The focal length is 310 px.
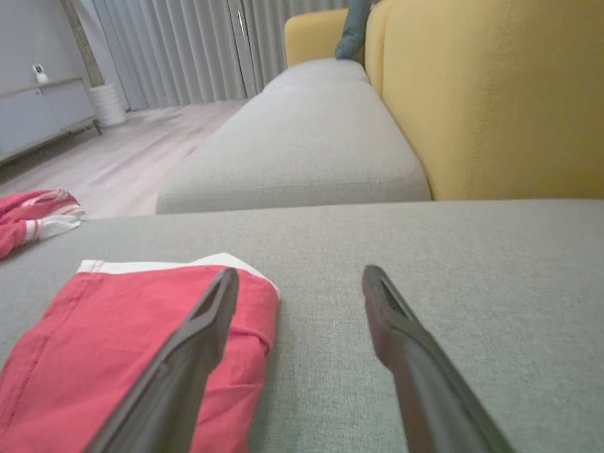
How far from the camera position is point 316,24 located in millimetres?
2480

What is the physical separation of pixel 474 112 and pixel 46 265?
2.009ft

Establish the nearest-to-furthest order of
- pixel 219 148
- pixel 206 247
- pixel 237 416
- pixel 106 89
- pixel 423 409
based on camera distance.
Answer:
pixel 423 409
pixel 237 416
pixel 206 247
pixel 219 148
pixel 106 89

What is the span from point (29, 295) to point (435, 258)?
0.411 m

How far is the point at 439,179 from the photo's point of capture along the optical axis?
0.583 m

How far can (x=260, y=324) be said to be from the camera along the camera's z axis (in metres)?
0.191

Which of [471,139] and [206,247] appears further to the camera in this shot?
[471,139]

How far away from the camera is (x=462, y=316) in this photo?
0.226 meters

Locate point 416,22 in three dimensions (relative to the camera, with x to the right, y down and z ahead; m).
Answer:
(0.279, -0.497, 0.791)

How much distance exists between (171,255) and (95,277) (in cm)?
11.2

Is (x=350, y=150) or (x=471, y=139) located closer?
(x=471, y=139)

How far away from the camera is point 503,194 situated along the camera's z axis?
49.7cm

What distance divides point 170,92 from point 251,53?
42.25 inches

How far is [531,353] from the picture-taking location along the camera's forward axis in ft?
0.640

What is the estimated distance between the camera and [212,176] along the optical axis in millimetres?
636

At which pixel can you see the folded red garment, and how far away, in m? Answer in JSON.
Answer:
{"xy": [113, 352], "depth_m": 0.178}

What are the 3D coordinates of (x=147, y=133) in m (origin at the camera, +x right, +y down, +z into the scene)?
(-1.333, -0.804, 2.703)

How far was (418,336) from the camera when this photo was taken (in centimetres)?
7.8
